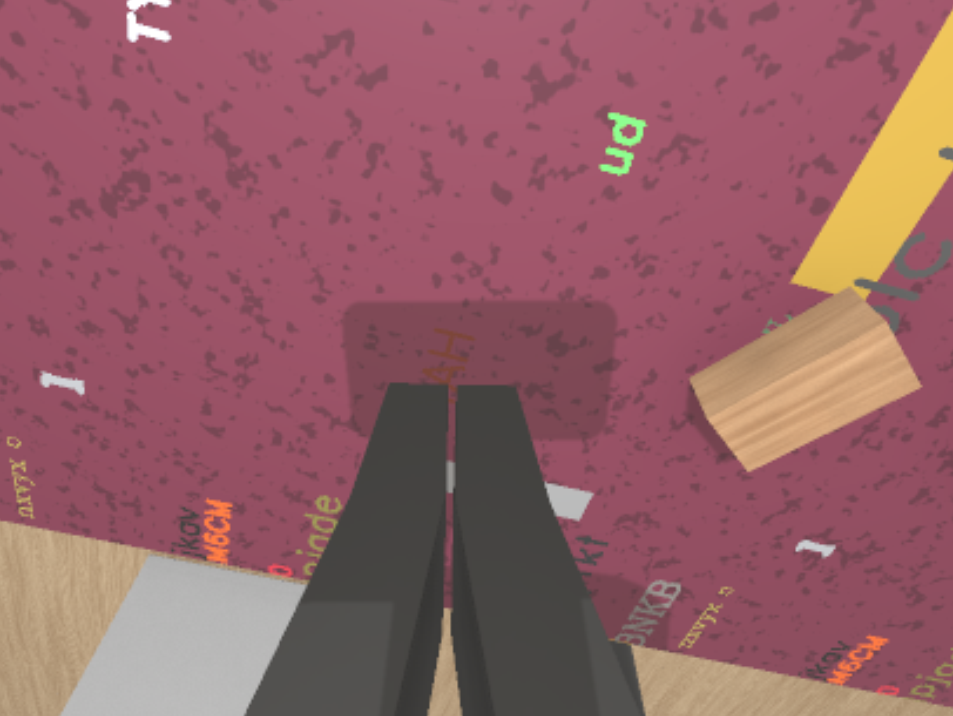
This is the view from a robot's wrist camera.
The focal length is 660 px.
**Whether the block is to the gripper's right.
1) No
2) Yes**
2

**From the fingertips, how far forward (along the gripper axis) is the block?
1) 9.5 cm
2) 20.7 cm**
1

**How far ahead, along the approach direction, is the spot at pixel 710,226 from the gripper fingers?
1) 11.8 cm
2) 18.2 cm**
1

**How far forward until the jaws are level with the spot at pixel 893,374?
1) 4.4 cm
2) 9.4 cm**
2

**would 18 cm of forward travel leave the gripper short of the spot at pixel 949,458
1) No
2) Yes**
1

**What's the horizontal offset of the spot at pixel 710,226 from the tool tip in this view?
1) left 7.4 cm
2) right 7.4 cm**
2

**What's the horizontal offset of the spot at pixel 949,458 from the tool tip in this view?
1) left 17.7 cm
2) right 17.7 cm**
2

